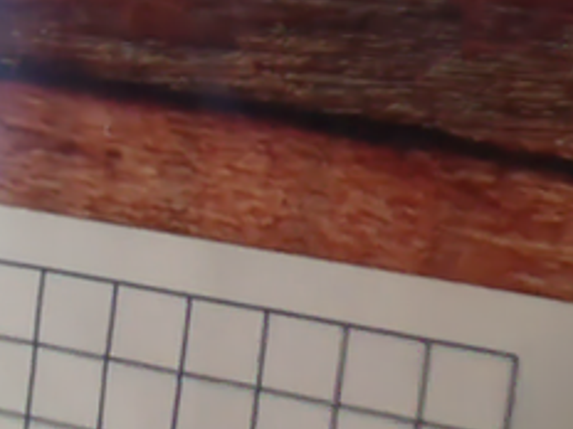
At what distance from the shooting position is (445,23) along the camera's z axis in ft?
0.969

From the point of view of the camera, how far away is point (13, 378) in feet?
1.105

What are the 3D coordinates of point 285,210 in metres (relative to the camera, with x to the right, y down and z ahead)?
(0.000, -0.001, 0.311)

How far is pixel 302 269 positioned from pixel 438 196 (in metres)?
0.043

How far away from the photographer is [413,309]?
29.8cm

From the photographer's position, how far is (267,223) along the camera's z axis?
31.2 centimetres

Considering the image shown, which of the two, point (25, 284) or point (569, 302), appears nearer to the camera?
point (569, 302)

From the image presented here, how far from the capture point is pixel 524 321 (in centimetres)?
28.8

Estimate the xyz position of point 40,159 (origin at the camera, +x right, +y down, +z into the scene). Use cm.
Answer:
(-7.2, -1.6, 33.4)

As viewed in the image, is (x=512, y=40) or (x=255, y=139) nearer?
(x=512, y=40)

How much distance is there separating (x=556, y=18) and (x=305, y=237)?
89 mm

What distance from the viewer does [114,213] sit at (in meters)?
0.328

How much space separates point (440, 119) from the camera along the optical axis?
0.296m

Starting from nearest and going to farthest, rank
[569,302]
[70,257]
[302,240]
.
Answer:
[569,302] → [302,240] → [70,257]

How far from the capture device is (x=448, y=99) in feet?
0.969

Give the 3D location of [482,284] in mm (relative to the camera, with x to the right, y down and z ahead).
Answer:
(52, 19, 293)

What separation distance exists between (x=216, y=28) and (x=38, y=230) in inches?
3.15

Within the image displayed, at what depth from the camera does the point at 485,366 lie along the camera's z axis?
29.2 centimetres

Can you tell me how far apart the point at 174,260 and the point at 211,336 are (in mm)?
24

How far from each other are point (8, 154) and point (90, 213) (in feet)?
0.102

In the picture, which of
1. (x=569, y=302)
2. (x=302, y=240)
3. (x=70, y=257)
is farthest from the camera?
(x=70, y=257)

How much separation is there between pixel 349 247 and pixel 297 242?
1.5 centimetres

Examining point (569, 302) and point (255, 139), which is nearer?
point (569, 302)
